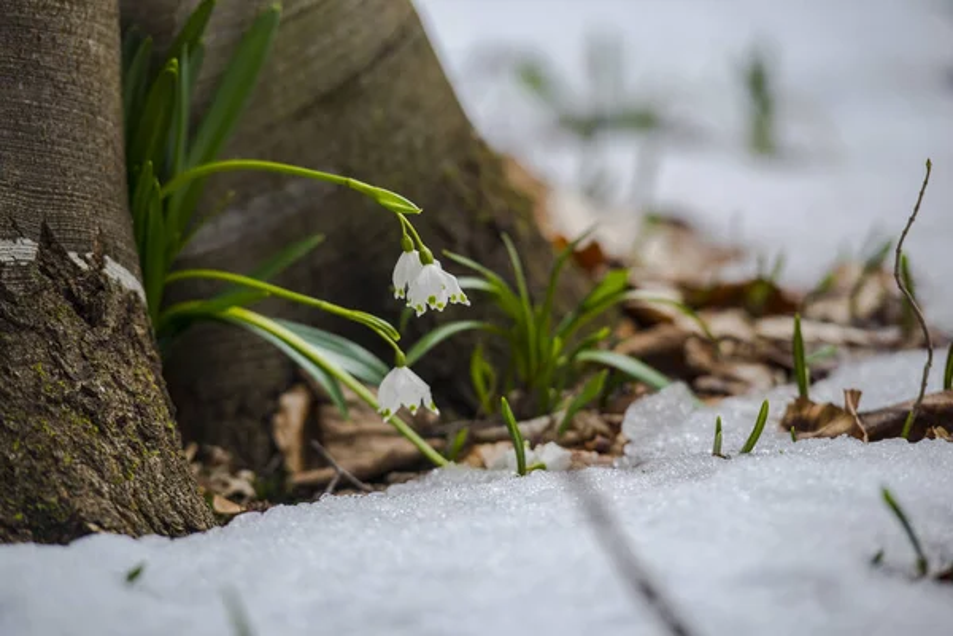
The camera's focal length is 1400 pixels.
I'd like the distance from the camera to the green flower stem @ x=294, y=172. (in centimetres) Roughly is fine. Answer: 64 centimetres, roughly.
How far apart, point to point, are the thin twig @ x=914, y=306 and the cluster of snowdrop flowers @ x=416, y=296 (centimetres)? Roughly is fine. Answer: That's roughly 23 centimetres.
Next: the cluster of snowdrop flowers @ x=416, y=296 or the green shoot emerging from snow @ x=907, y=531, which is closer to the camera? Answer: The green shoot emerging from snow is closer.
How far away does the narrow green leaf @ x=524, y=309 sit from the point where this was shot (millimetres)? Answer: The depth is 765 millimetres.
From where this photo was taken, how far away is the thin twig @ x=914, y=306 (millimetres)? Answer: Its depth is about 652 millimetres.
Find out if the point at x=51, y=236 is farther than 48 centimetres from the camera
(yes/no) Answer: yes
